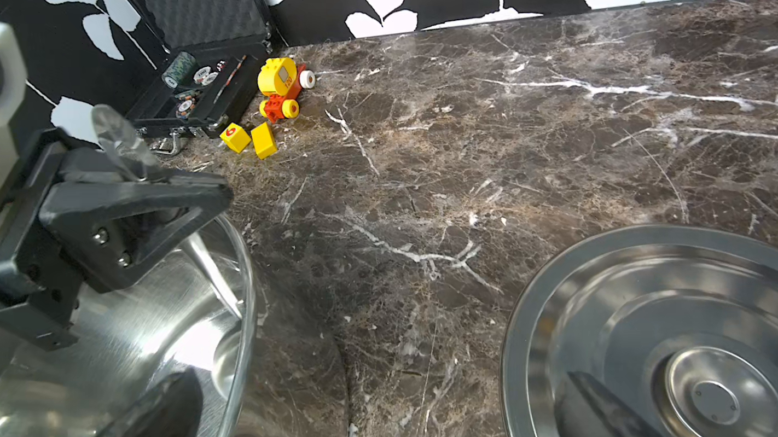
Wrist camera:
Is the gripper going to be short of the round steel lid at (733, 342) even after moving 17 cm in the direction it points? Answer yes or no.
no
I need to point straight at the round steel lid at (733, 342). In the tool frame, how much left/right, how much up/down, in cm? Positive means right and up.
[24.3, -11.5]
